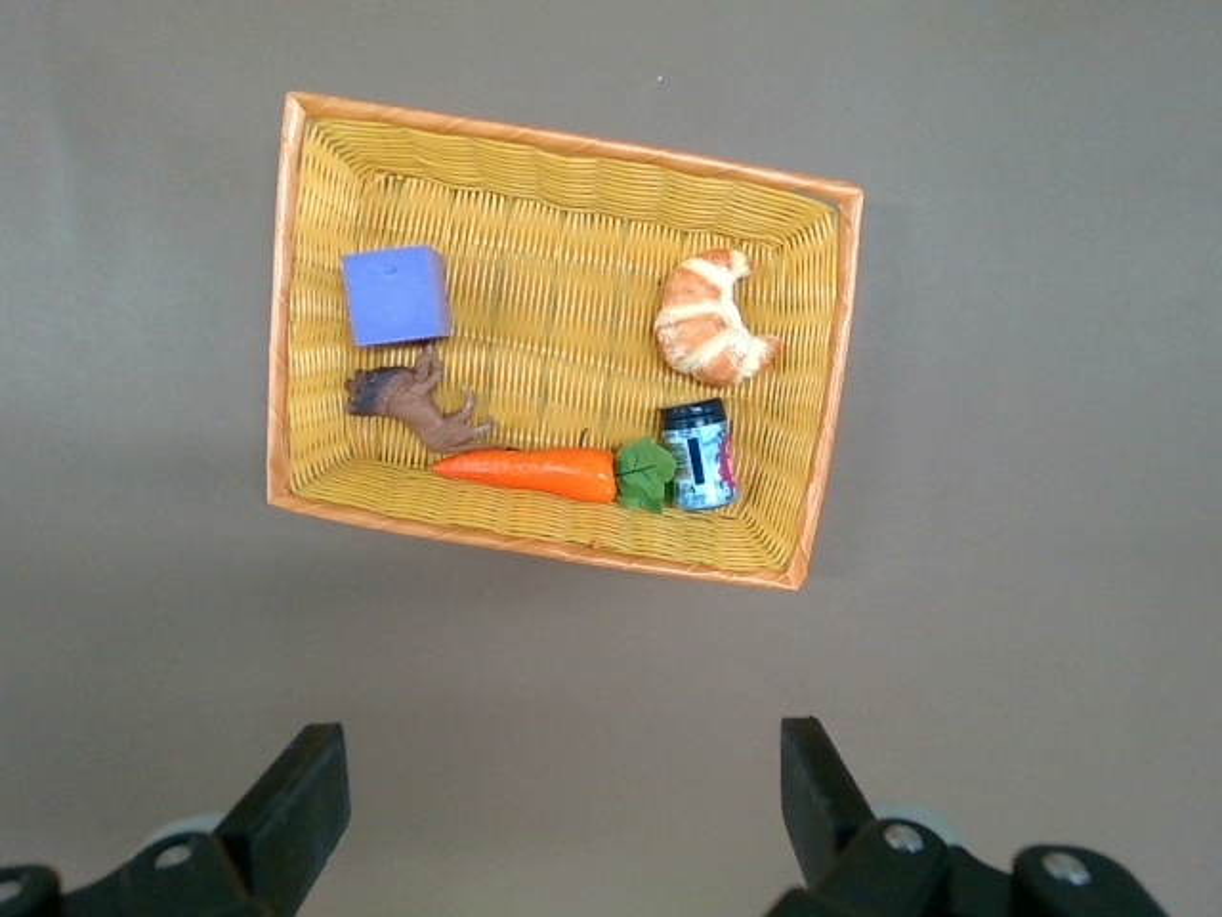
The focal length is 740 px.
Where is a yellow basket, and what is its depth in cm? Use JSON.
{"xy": [562, 230], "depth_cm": 54.7}
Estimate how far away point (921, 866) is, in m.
0.098
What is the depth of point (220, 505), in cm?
58.2
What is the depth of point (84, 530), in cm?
58.5
